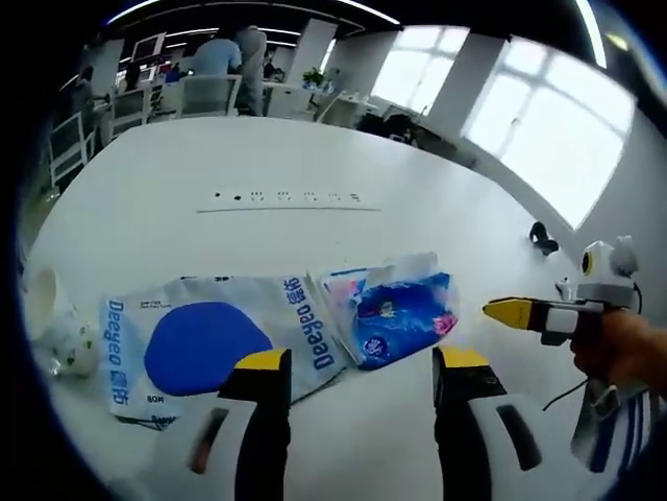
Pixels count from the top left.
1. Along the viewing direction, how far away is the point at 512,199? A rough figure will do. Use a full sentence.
The distance from the camera to the point at 512,199 comes out to 125cm.
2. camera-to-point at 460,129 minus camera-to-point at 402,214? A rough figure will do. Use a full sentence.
Depth-wise, the point at 460,129 exceeds the point at 402,214 by 176cm.
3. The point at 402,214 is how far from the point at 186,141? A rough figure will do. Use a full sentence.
Taking depth into account, the point at 186,141 and the point at 402,214 are 54cm apart.
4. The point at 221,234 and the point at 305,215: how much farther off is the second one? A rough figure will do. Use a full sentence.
The depth of the point at 305,215 exceeds that of the point at 221,234 by 8cm.
